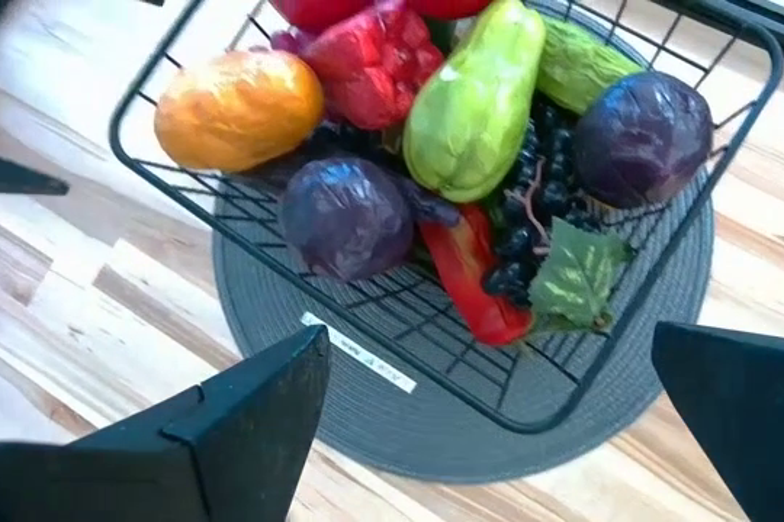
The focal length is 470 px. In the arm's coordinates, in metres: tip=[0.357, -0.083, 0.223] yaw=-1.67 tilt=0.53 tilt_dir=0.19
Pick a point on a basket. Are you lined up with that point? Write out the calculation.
Basket: at (420, 331)
Where the gripper would land: (512, 335)
Offset right in the image ≈ -0.069 m
Offset up in the image ≈ 0.002 m
Image right, in the arm's axes = (cos(yaw), sin(yaw)) = (cos(-1.67), sin(-1.67)) = (-0.099, -0.995)
Image up, in the arm's axes = (-sin(yaw), cos(yaw)) = (0.995, -0.099)
Move = offset right × image right + offset up × image up = -0.069 × (-0.099, -0.995) + 0.002 × (0.995, -0.099) = (0.009, 0.068) m
Goal = tip + move = (0.357, -0.083) + (0.009, 0.068) = (0.366, -0.015) m
Distance to move = √(0.009² + 0.068²) = 0.069 m
Lined up (within 0.02 m)? 0.069 ≥ 0.02, so no
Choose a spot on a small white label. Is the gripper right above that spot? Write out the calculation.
Small white label: at (349, 347)
Where the gripper would land: (512, 335)
Offset right in the image ≈ -0.122 m
Offset up in the image ≈ -0.010 m
Image right, in the arm's axes = (cos(yaw), sin(yaw)) = (cos(-1.67), sin(-1.67)) = (-0.099, -0.995)
Image up, in the arm's axes = (-sin(yaw), cos(yaw)) = (0.995, -0.099)
Move = offset right × image right + offset up × image up = -0.122 × (-0.099, -0.995) + (-0.010) × (0.995, -0.099) = (0.002, 0.122) m
Goal = tip + move = (0.357, -0.083) + (0.002, 0.122) = (0.359, 0.039) m
Distance to move = √(0.002² + 0.122²) = 0.122 m
Lined up (within 0.02 m)? 0.122 ≥ 0.02, so no
